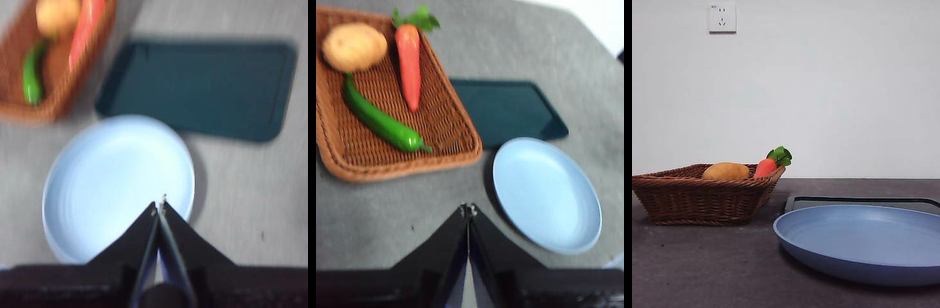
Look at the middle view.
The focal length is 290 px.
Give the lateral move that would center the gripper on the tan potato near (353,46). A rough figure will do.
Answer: left by 16 cm
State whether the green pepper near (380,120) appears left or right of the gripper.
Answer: left
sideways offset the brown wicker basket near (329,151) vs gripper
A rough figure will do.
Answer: left by 14 cm
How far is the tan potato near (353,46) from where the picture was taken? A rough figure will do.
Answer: roughly 40 cm
